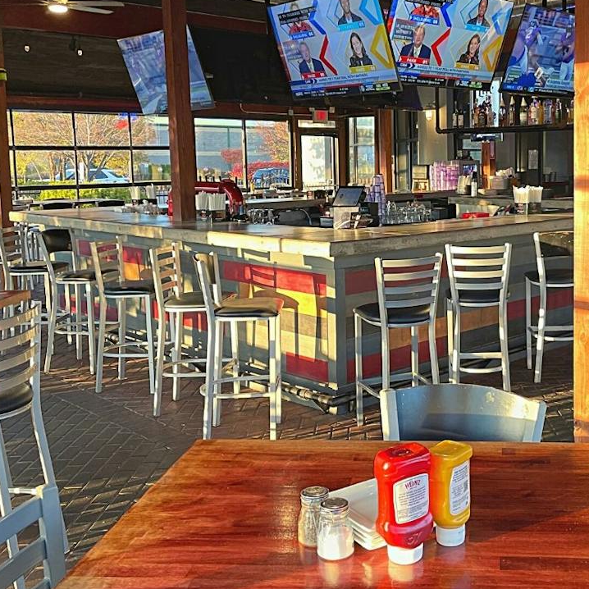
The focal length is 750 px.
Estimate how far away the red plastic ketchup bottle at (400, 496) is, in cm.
144.2
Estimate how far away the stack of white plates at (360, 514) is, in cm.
161.3
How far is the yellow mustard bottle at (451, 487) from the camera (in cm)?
150.7
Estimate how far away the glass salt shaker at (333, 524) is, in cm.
147.2
